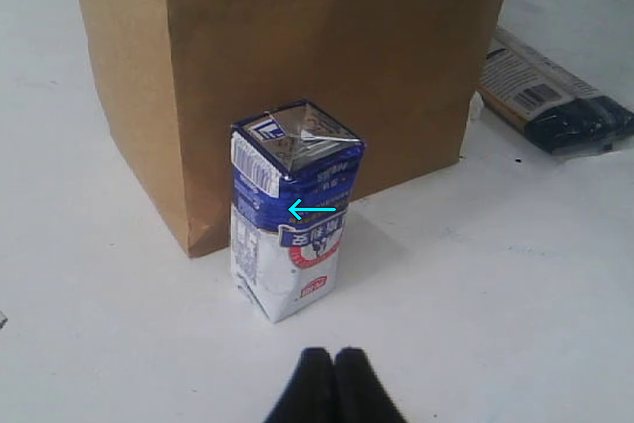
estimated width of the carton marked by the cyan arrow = 54 mm
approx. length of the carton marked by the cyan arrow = 108 mm
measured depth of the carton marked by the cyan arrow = 245 mm
